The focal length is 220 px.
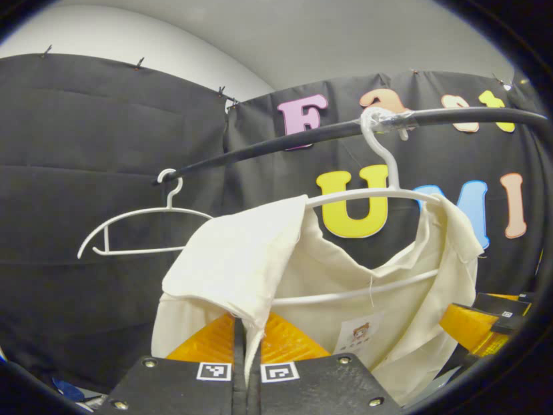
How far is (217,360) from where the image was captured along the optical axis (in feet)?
0.240

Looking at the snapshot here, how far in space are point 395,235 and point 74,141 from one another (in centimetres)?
132.6

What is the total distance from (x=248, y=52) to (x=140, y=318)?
263.6cm

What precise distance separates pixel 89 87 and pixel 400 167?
1.437m

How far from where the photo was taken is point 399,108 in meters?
0.727

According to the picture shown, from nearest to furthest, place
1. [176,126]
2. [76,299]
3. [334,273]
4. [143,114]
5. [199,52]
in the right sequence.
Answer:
[334,273], [76,299], [143,114], [176,126], [199,52]

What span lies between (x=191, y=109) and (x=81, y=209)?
0.851 m

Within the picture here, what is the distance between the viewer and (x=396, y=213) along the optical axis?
0.719 metres

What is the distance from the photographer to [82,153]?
1.814 feet

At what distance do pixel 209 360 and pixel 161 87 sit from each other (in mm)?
1308

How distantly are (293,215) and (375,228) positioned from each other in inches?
27.49

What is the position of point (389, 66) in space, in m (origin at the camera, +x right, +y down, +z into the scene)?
(1.304, -1.676, 1.568)

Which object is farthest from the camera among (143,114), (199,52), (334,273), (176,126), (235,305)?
(199,52)

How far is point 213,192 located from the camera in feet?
3.492

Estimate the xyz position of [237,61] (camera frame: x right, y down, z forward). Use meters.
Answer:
(-0.349, -1.776, 1.761)

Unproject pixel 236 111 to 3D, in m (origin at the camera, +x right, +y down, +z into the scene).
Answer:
(-0.233, -0.684, 1.201)

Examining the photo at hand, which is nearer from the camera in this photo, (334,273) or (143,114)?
(334,273)

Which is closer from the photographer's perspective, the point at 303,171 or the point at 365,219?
the point at 365,219

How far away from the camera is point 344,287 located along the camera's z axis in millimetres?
185

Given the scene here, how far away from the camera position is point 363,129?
18.0cm

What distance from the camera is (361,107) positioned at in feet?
2.730

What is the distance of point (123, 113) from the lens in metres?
0.710
